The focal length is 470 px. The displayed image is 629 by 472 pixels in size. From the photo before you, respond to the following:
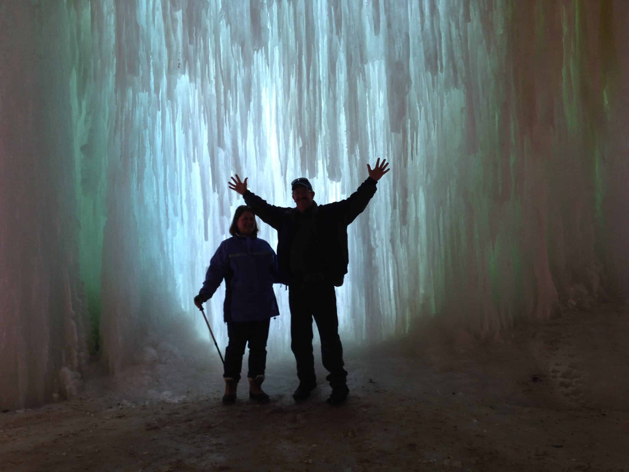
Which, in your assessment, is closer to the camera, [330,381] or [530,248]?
[330,381]

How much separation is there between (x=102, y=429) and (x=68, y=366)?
117 centimetres

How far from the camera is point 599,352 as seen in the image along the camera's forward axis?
3.35m

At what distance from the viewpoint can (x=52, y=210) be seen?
3658mm

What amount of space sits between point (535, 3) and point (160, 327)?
433 cm

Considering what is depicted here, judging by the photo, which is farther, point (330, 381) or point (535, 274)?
point (535, 274)

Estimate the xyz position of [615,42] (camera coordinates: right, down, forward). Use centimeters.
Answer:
(268, -172, 422)

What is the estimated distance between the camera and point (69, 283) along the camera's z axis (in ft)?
12.2

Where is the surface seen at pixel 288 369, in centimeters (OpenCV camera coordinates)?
(-22, 110, 391)

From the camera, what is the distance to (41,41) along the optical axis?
3.71 meters

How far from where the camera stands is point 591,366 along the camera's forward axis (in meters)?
3.22

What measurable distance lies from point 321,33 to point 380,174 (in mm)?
2047

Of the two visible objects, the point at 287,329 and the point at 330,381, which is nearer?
the point at 330,381

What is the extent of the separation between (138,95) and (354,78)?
1.92 metres

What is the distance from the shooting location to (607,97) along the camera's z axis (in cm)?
423

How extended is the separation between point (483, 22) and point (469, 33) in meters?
0.14

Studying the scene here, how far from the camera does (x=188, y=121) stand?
14.5 feet

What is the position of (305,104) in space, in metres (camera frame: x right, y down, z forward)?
(-0.08, -1.21, 4.37)

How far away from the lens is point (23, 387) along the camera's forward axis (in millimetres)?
3361

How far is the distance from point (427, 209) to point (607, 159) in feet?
5.36

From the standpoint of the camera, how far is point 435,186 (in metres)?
4.27
